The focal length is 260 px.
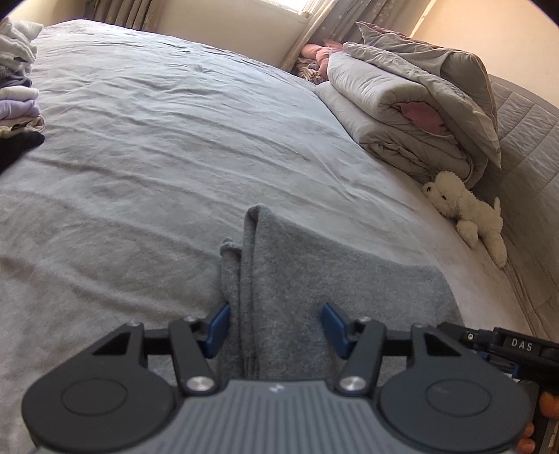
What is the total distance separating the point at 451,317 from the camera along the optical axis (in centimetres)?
22.0

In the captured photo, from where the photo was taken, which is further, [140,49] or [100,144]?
[140,49]

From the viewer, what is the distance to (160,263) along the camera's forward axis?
0.162 m

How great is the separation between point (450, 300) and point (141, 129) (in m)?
0.402

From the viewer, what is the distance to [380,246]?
31.8 centimetres

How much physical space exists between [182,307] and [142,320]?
0.087 ft

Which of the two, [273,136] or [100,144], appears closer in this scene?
[100,144]

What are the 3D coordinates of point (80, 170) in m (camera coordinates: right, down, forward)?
(-0.175, -0.068, 0.178)

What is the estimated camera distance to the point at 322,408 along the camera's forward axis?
0.169 feet

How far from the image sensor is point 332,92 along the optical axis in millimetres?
831

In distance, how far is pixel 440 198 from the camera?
55.9 centimetres

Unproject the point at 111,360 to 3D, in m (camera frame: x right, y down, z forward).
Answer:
(-0.049, 0.034, 0.061)

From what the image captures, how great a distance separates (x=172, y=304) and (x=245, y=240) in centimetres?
6.2

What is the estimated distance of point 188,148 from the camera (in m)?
0.273

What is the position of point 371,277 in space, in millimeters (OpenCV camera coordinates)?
(78, 26, 204)

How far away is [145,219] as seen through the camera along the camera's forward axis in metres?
0.180

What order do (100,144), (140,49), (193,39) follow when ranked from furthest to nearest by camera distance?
(193,39) → (140,49) → (100,144)

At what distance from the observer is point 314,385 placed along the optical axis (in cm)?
6.0

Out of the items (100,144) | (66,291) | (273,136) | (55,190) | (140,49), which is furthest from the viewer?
(140,49)

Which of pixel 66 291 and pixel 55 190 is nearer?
pixel 66 291

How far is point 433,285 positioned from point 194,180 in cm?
26.7

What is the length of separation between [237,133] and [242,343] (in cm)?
30.7

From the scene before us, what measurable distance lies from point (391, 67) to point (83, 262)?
0.906m
